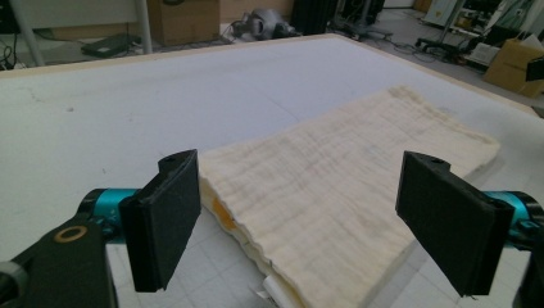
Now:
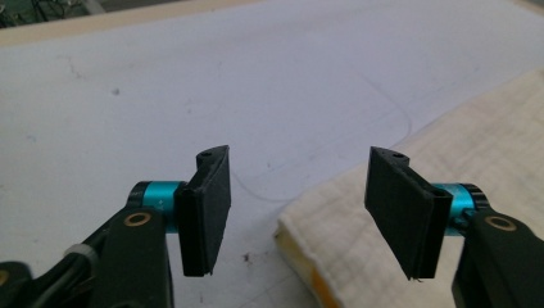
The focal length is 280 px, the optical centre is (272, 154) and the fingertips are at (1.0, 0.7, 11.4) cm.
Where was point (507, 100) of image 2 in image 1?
[363, 105]
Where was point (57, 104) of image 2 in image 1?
[18, 118]
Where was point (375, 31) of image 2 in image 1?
[280, 72]
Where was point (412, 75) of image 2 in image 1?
[304, 96]
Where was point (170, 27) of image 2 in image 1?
[119, 70]
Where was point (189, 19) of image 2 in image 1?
[135, 65]
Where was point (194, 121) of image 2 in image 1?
[135, 126]
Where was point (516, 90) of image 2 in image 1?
[371, 100]
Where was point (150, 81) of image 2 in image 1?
[100, 103]
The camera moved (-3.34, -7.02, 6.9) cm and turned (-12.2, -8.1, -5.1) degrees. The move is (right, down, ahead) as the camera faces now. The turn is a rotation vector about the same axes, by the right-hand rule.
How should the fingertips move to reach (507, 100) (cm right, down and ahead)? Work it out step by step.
In image 1: (363, 105)
Lens distortion: small
Corrected for the turn = (363, 105) rotated by (12.2, 8.1, 5.1) degrees = (424, 46)
Disparity in x = 424 - 507 = -83 px
Pixels from centre = 424 - 272 = 152 px
Depth = (focal length * move right - pixels from centre * move ahead) / disparity = (280 * (-3.34) - 152 * 6.9) / (-83) = (-935.2 - 1048.8) / (-83) = -1984 / (-83) = 23.9 cm
Right of the camera ~ 20.4 cm
Down from the camera ~ -4.6 cm
Offset = (right, down, depth) - fingertips = (20.4, -4.6, 23.9) - (1.0, 0.7, 11.4) = (19.4, -5.3, 12.5) cm
If I closed now, would that point be between the fingertips? no
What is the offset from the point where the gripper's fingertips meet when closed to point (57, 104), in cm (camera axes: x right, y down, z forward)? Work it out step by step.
In image 1: (18, 118)
Lens distortion: small
Corrected for the turn = (18, 118) rotated by (12.2, 8.1, 5.1) degrees = (77, 42)
Disparity in y = 42 - 104 = -62 px
Pixels from centre = 42 - 154 = -112 px
Depth = (focal length * move down - pixels from centre * move ahead) / disparity = (280 * (-7.02) - (-112) * 6.9) / (-62) = (-1965.6 - (-772.8)) / (-62) = -1192.8 / (-62) = 19.2 cm
Right of the camera ~ -14.9 cm
Down from the camera ~ -3.5 cm
Offset = (right, down, depth) - fingertips = (-14.9, -3.5, 19.2) - (1.0, 0.7, 11.4) = (-15.9, -4.2, 7.8) cm
If I closed now, would that point be between the fingertips? no
